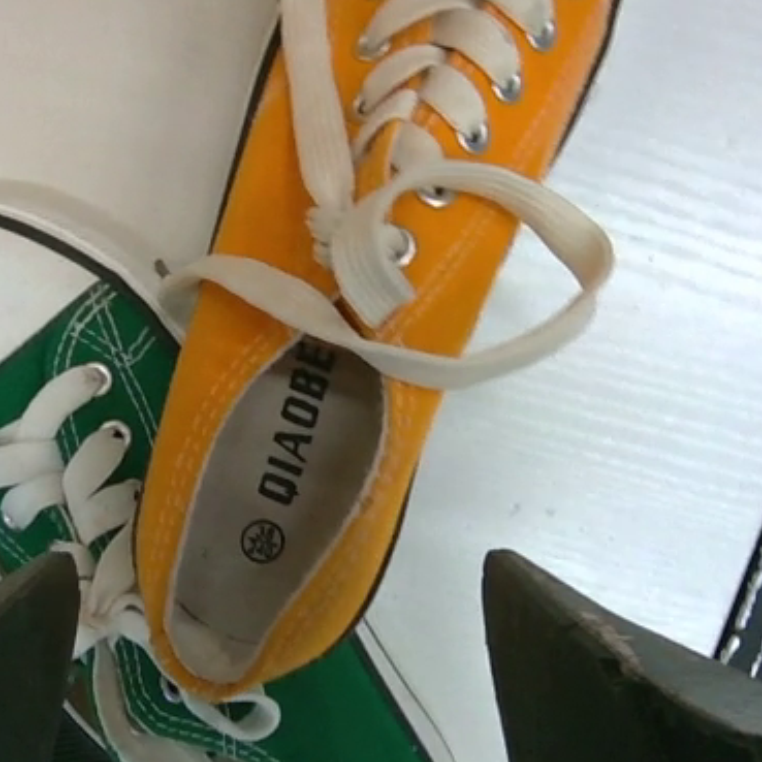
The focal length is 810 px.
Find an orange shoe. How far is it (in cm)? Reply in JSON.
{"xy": [426, 87], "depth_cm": 17.4}
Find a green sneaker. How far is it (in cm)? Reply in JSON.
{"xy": [25, 352], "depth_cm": 22.1}
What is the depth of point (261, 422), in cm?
20.6
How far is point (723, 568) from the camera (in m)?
0.234
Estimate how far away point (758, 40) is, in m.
0.216
